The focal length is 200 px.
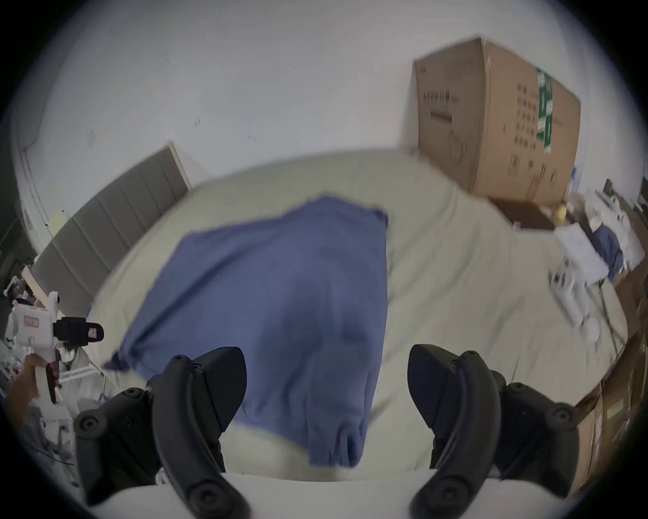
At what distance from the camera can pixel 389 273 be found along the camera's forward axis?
1.081 ft

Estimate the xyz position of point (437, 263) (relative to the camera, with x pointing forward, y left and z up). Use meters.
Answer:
(0.326, -0.210, -0.007)

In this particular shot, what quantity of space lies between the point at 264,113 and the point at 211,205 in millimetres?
599

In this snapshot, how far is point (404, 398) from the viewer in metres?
0.189

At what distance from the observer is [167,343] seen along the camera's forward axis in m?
0.280

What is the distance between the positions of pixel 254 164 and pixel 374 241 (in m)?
1.029

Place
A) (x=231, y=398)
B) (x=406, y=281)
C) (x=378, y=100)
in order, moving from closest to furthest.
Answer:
1. (x=231, y=398)
2. (x=406, y=281)
3. (x=378, y=100)

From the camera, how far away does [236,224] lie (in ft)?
1.789

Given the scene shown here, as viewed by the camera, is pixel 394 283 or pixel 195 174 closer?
pixel 394 283

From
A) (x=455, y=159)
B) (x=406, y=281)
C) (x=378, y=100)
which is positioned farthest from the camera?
(x=378, y=100)

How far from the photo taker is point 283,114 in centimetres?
85.5

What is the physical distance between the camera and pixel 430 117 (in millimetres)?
638

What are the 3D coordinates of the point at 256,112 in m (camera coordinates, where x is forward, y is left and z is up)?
(0.844, 0.367, 0.804)

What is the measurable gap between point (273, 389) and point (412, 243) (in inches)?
14.05

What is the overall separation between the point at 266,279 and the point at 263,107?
0.998 m

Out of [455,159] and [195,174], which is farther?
[195,174]

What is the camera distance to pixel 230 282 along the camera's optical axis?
0.373m

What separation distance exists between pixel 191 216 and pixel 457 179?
3.423 ft

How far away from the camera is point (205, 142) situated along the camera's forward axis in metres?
0.953

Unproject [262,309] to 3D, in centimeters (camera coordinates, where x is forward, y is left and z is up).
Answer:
(31.6, 10.5, -8.5)

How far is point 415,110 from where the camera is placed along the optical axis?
770 millimetres

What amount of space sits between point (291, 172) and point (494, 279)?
82.2 centimetres

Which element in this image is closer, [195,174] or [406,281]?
[406,281]
